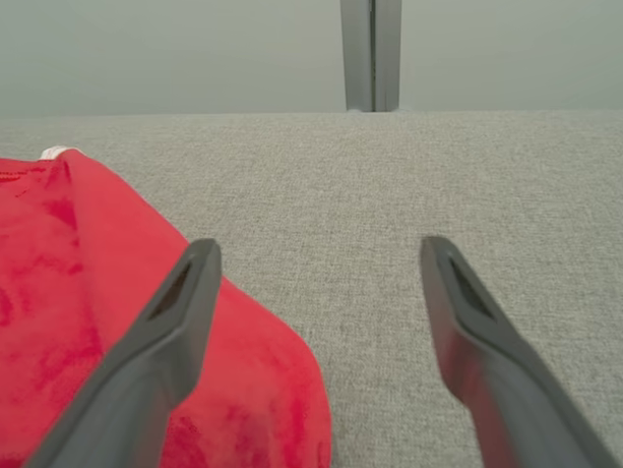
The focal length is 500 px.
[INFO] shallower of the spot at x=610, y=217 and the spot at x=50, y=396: the spot at x=50, y=396
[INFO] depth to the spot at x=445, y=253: 10 cm
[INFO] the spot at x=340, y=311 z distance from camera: 21 cm
